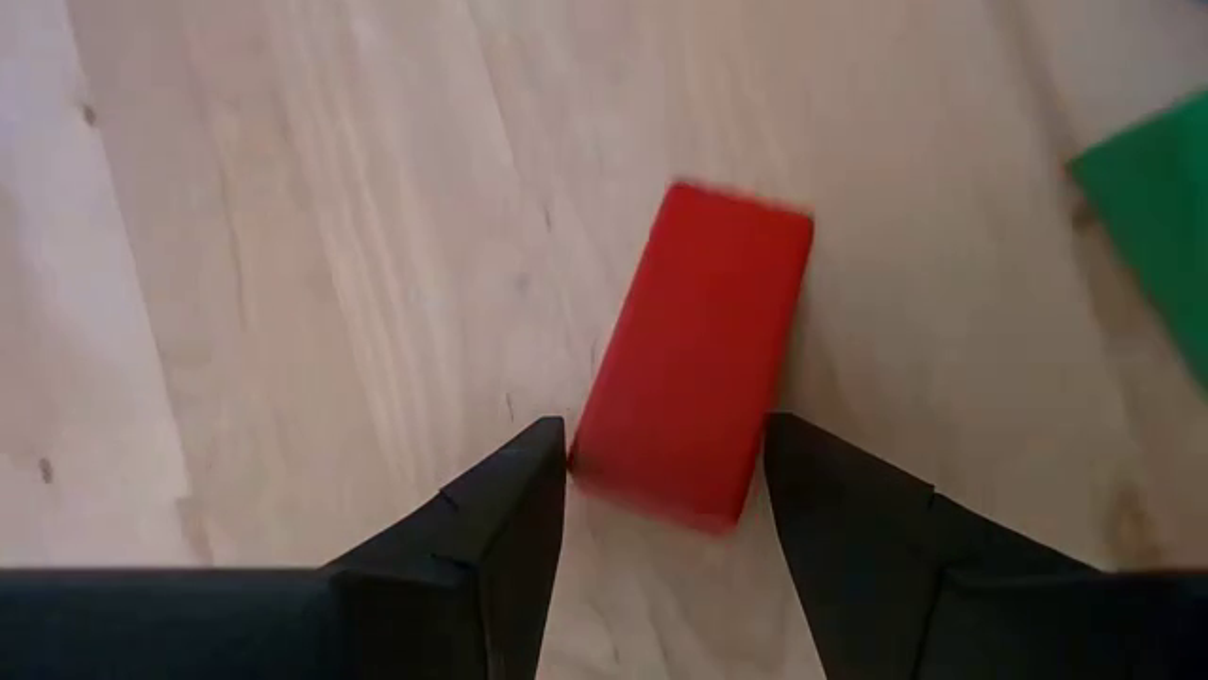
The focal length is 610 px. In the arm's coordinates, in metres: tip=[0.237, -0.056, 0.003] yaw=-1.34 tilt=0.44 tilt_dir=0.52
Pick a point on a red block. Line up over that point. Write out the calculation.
Red block: pixel (689, 344)
Where the gripper would land: (665, 453)
Error right in the picture ≈ 0.004 m
Error up in the picture ≈ 0.018 m
Picture right, in the arm's axes = (cos(yaw), sin(yaw)) = (cos(-1.34), sin(-1.34)) = (0.229, -0.973)
Picture up, in the arm's axes = (-sin(yaw), cos(yaw)) = (0.973, 0.229)
Move = error right × picture right + error up × picture up = 0.004 × (0.229, -0.973) + 0.018 × (0.973, 0.229) = (0.018, 0.000) m
New position = tip + move = (0.237, -0.056) + (0.018, 0.000) = (0.255, -0.056) m
Distance to move = √(0.018² + 0.000²) = 0.018 m
Lined up to begin with (within 0.02 m)? 0.018 < 0.02, so yes
